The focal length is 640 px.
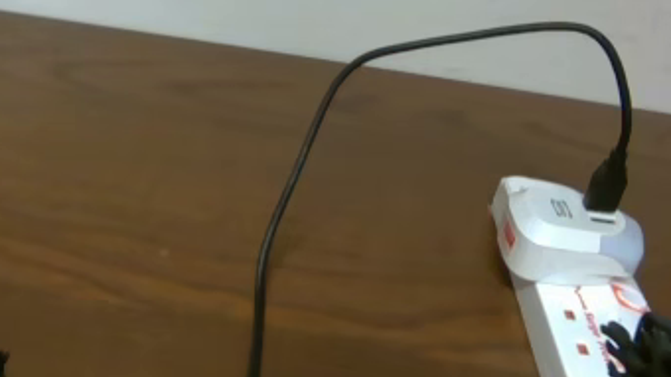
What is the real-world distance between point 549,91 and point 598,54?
54mm

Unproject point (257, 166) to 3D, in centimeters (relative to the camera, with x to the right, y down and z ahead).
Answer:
(-5.4, -1.5, 43.3)

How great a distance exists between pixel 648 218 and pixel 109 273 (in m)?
0.347

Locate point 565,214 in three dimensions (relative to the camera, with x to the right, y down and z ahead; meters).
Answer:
(0.118, 0.013, 0.341)

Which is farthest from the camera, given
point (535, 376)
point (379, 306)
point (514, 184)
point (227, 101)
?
point (227, 101)

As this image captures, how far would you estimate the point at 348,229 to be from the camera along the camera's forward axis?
38.9 cm

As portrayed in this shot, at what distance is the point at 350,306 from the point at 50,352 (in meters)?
0.147

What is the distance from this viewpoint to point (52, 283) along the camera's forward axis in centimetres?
32.2

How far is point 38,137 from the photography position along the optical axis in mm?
429

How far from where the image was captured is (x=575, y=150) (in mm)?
506

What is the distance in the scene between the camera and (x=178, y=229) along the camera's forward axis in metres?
0.369

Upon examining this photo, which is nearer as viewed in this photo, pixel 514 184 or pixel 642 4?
pixel 514 184

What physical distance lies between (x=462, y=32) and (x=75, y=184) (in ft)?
1.211

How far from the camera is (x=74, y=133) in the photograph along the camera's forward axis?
17.30 inches

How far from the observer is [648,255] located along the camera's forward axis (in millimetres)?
410

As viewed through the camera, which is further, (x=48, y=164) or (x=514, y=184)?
(x=48, y=164)

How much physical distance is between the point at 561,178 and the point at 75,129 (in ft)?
1.142

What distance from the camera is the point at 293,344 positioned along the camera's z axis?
31.2cm

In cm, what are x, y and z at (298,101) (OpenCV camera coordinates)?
(-3.0, -7.1, 51.7)

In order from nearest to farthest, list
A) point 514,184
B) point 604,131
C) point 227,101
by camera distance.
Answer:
point 514,184 < point 227,101 < point 604,131

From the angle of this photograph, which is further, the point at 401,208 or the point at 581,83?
the point at 581,83

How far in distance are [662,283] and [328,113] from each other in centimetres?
25.5

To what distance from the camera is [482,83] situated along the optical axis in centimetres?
61.6
